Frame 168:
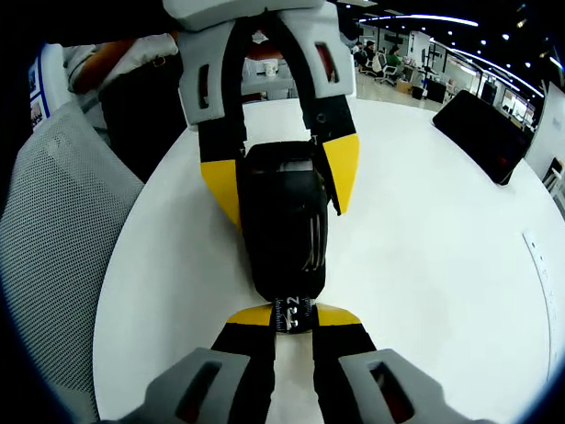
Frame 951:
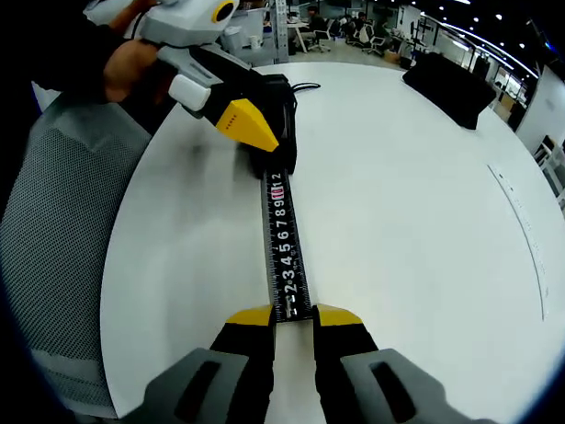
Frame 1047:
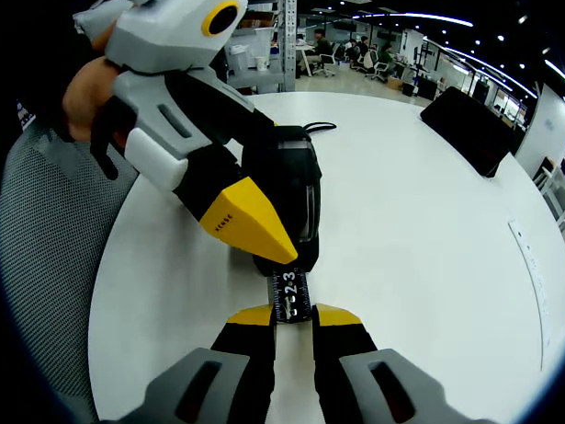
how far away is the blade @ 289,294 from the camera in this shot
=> Its depth is about 11.6 cm.
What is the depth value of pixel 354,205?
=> Looks like 18.1 cm.
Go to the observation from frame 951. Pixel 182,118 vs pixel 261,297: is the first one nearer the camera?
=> nope
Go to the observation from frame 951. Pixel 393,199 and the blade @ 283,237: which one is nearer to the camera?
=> That would be the blade @ 283,237.
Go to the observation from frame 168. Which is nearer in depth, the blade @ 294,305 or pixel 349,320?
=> Going with pixel 349,320.
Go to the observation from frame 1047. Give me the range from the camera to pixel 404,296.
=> Somewhere near 12.0 cm.
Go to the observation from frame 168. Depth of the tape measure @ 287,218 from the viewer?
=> It's 8.7 cm away.
